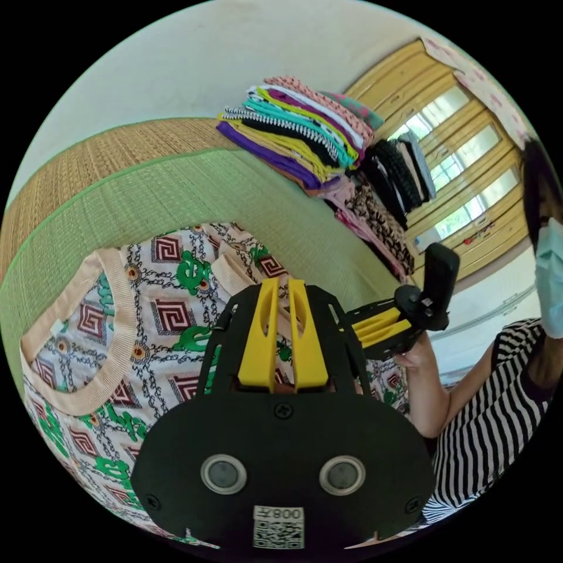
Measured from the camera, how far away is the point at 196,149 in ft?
1.11

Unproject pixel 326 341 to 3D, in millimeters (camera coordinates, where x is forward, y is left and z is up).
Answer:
(78, -21, -27)

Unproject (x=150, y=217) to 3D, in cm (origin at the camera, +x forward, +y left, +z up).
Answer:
(21.8, 23.4, 12.0)

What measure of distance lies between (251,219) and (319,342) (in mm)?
331

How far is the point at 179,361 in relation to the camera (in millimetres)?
180

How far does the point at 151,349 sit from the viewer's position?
0.17 meters

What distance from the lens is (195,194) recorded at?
287mm

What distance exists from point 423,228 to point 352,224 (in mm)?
1443

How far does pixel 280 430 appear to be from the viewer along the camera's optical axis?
0.04 metres

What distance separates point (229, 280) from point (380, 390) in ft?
1.52

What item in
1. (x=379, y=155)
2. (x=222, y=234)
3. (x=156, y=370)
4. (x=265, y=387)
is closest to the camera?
(x=265, y=387)

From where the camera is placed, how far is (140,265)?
18.9 cm

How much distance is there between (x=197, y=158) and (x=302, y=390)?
0.53 metres

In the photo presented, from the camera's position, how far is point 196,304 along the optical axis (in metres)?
0.22

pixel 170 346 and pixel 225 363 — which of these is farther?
pixel 170 346

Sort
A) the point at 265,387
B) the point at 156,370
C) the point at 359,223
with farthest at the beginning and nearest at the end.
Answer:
the point at 359,223
the point at 156,370
the point at 265,387

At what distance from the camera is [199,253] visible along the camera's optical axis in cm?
25.1

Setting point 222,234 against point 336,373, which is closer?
point 336,373

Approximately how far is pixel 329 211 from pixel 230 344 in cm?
63.9

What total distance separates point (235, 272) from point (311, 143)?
0.48 metres

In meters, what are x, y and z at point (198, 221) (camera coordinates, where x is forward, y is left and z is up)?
(0.270, 0.159, 0.121)

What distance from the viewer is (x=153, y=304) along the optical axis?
0.19m
